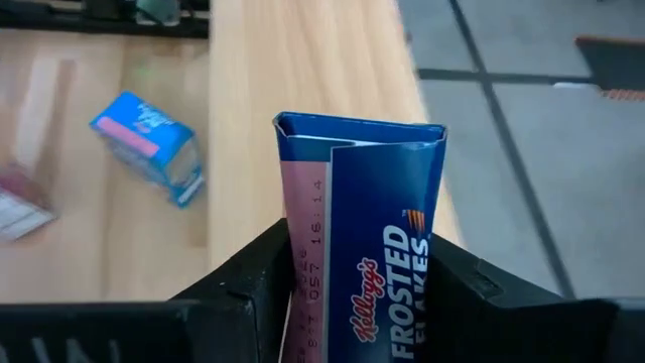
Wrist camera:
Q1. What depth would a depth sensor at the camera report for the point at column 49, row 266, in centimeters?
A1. 32

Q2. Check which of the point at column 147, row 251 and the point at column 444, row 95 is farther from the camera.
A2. point at column 444, row 95

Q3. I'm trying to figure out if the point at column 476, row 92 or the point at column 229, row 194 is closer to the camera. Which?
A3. point at column 229, row 194

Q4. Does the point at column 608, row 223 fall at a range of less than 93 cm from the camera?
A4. no

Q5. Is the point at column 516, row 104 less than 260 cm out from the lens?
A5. yes

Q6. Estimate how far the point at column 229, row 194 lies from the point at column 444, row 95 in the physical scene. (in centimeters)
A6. 167

